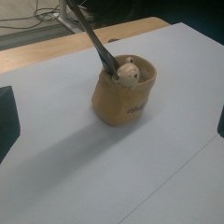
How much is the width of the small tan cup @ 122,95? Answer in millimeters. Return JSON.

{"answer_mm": 76}

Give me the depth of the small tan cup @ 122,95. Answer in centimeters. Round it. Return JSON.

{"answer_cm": 26}

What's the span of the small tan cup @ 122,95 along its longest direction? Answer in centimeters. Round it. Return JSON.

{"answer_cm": 11}

